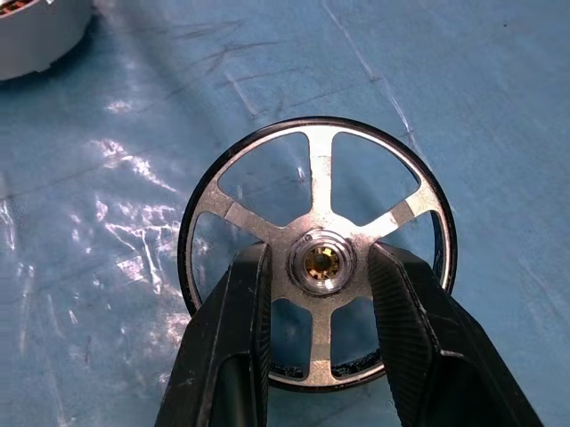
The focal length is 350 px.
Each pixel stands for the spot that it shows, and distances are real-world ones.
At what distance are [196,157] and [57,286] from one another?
6.9 centimetres

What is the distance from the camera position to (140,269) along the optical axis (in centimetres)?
12.5

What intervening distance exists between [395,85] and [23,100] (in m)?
0.171

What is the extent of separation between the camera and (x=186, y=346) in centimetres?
6.3

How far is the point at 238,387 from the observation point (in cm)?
6.1

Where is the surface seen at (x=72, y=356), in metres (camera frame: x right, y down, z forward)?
(-0.067, 0.045, 0.111)

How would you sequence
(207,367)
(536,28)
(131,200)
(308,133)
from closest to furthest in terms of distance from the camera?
(207,367)
(308,133)
(131,200)
(536,28)

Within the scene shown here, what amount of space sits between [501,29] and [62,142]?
0.802ft

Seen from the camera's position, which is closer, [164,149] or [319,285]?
[319,285]

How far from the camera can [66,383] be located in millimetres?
109

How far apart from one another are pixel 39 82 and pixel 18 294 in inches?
3.68

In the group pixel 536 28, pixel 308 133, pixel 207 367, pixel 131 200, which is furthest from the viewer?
pixel 536 28

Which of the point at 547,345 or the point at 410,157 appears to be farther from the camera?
the point at 547,345

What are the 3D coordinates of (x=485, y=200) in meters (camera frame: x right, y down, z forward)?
(0.093, -0.006, 0.160)

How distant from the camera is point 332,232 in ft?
0.318

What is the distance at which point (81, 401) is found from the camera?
0.352 feet

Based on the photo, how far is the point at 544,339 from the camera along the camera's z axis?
0.137 meters

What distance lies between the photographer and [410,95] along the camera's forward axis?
178 millimetres

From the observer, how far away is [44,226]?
0.125 meters

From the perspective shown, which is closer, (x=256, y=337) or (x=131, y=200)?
(x=256, y=337)

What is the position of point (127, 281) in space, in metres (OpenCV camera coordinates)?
(-0.054, 0.024, 0.123)

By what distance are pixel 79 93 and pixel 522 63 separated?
9.17 inches

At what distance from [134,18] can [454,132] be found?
16.9 cm
